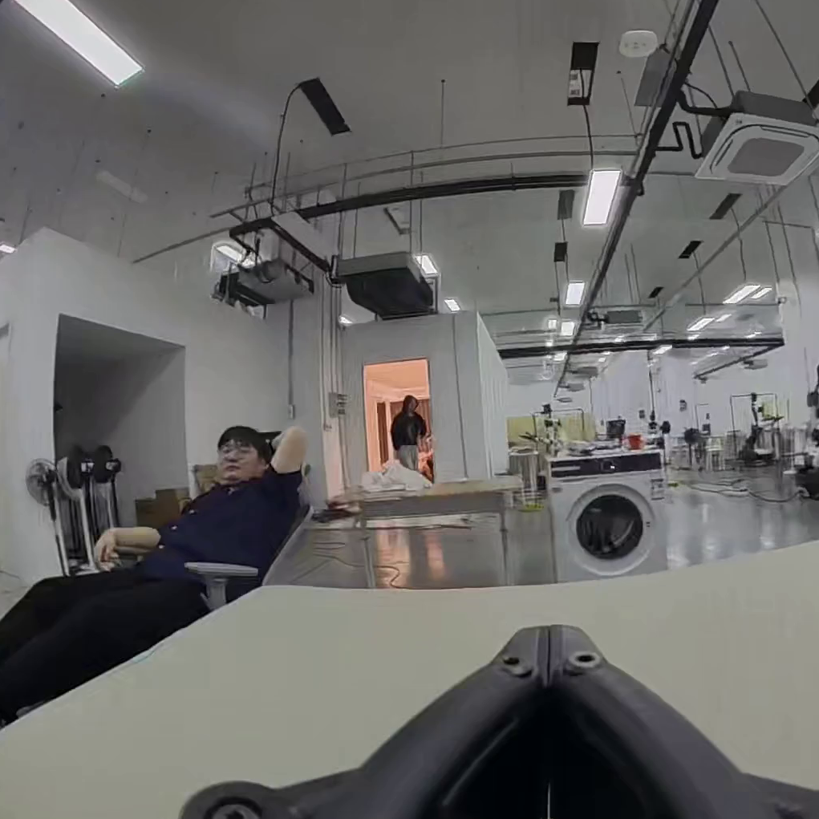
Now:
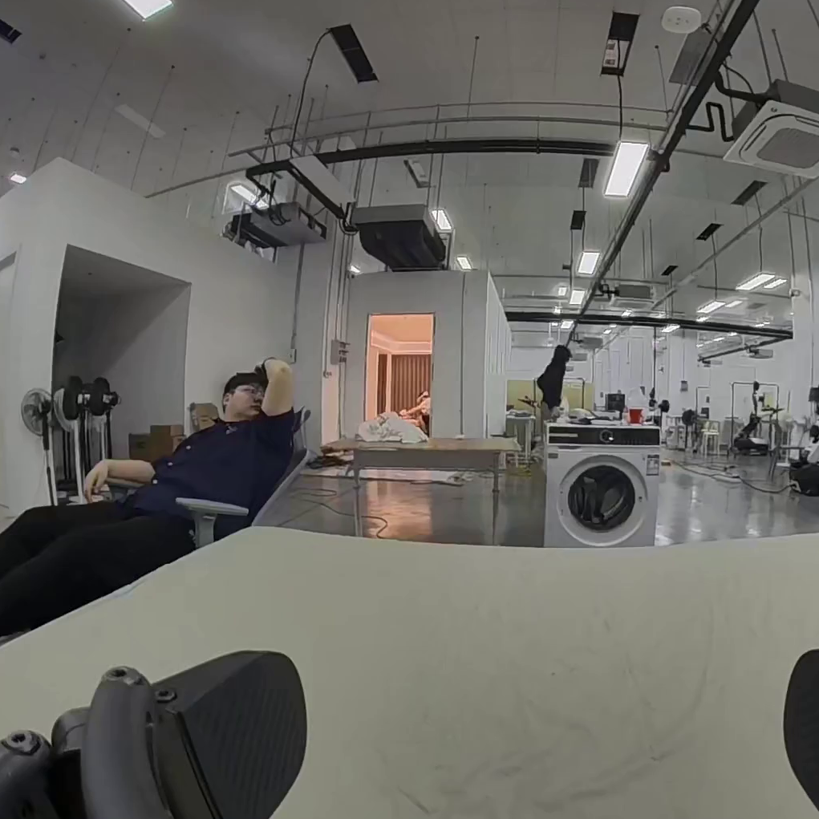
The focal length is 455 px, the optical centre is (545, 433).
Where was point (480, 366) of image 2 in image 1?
[478, 407]
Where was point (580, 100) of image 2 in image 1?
[550, 133]
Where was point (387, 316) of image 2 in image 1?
[382, 364]
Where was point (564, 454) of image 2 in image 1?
[568, 487]
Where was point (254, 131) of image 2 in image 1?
[234, 190]
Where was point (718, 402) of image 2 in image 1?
[718, 417]
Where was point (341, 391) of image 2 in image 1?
[342, 443]
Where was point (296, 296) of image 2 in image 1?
[289, 352]
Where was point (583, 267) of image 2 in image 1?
[570, 298]
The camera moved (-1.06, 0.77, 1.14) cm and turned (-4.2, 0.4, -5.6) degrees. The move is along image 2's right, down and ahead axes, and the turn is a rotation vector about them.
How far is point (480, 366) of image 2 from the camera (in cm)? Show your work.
Same point in image 1: (478, 407)
Lens distortion: small
Corrected for the turn = (478, 407) rotated by (4.2, -0.4, 5.6) degrees = (479, 367)
Parallax in x = 479 - 480 = -1 px, too small to triangulate
Depth ≈ 715.4 cm
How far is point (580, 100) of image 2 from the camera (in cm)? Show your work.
Same point in image 1: (550, 133)
Lens distortion: too large to triangulate
Depth ≈ 531.1 cm
